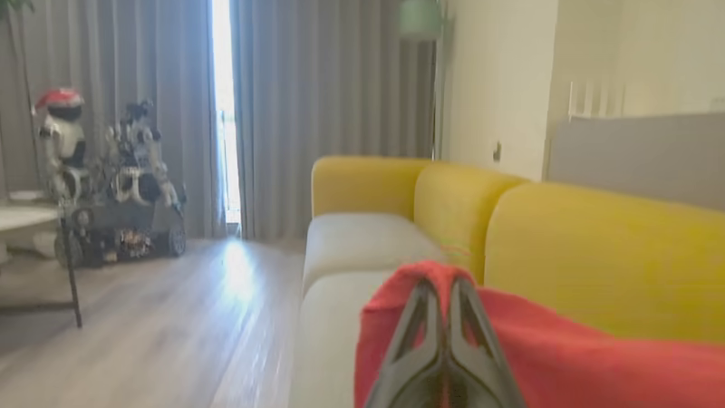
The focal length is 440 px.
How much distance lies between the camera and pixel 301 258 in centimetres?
307.9

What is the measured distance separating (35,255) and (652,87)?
3.54 meters

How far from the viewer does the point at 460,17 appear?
2970 mm

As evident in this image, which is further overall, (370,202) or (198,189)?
(198,189)

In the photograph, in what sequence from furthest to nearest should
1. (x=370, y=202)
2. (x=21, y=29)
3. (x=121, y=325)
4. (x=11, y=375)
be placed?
1. (x=21, y=29)
2. (x=370, y=202)
3. (x=121, y=325)
4. (x=11, y=375)

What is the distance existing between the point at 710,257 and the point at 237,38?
348.9cm

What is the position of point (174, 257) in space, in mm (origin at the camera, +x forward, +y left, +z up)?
(3055, 1191, -357)

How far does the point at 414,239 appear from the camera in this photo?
6.547 feet

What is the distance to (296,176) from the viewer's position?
3.65 metres

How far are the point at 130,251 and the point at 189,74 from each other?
1.36 metres

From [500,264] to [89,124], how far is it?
3259 mm

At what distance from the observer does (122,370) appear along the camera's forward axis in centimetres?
157.3

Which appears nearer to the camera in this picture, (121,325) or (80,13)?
(121,325)

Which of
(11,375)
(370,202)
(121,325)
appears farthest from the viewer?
(370,202)

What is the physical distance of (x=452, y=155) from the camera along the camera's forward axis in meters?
3.04

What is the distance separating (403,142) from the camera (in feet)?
12.09

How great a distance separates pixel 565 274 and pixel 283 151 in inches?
114.78

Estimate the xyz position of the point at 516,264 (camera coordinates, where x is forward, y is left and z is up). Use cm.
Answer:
(124.7, -45.2, -17.5)

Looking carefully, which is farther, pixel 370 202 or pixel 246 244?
pixel 246 244

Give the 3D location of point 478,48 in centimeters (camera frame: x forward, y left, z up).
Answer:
(257.1, -67.2, 89.5)

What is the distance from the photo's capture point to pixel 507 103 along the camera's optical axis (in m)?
2.12

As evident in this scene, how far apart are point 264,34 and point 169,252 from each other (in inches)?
66.81

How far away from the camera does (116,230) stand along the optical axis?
2978mm
